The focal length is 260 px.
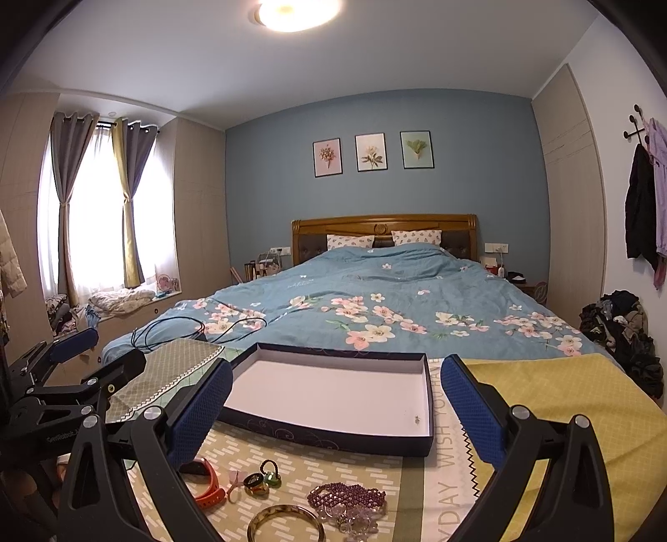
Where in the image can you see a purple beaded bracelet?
(346, 496)

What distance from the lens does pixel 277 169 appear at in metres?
2.59

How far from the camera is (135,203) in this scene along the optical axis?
6.328 ft

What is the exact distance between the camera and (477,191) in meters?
2.03

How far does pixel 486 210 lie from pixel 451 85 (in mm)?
1353

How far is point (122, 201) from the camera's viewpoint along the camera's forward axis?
1.78 metres

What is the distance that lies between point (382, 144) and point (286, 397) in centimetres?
249.6

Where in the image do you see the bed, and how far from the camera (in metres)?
(375, 292), 1.102 metres

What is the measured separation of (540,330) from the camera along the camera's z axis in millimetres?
625

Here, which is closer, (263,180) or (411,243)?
(411,243)

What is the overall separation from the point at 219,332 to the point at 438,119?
8.454 feet

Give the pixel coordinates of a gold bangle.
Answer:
(286,523)

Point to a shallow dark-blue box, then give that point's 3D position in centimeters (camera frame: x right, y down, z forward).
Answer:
[334, 396], at (-0.1, 15.1, 33.5)

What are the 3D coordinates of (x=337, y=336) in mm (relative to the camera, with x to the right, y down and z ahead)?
(7, 124, 661)

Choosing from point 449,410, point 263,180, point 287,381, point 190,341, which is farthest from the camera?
point 263,180

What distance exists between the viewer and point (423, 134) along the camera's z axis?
205.9cm

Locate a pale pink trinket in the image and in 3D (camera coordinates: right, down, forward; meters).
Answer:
(234, 480), at (-0.099, 0.190, 0.187)

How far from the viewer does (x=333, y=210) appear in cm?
250.7

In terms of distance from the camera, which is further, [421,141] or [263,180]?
[263,180]

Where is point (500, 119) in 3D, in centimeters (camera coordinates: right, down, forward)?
(166.2, -170.8, 175.0)

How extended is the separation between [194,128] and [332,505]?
326.7cm

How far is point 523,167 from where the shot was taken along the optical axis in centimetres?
180.5

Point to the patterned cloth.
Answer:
(354, 467)
